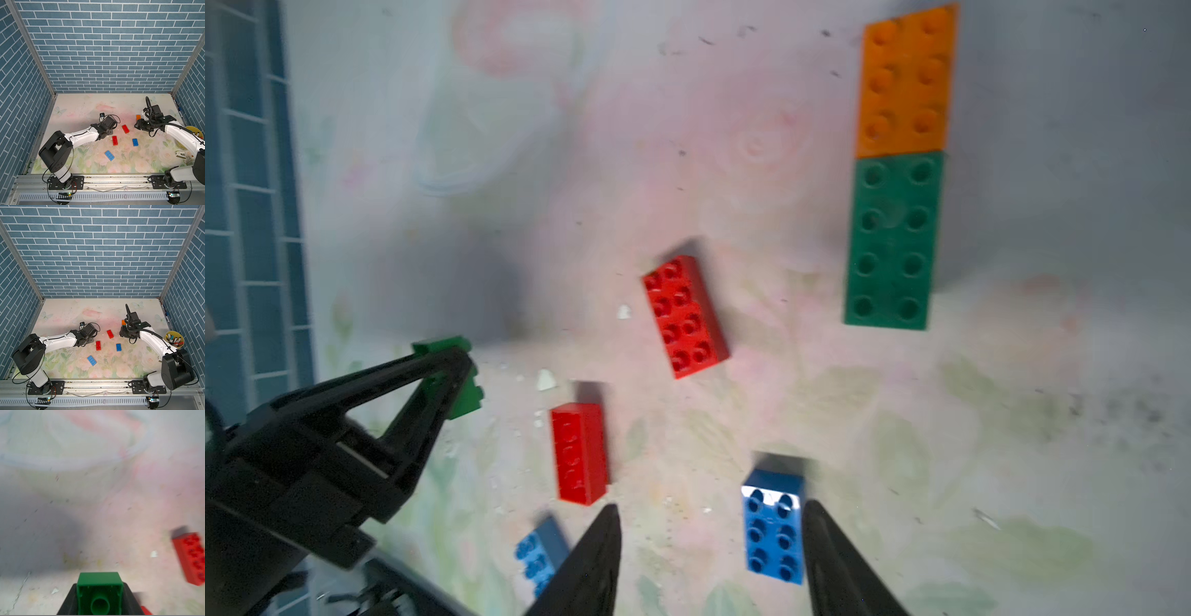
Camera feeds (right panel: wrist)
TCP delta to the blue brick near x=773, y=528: 0.037 metres to the right, then 0.091 metres down, then 0.059 metres forward
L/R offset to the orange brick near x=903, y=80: 0.074 metres to the right
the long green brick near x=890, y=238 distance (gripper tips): 0.115 metres
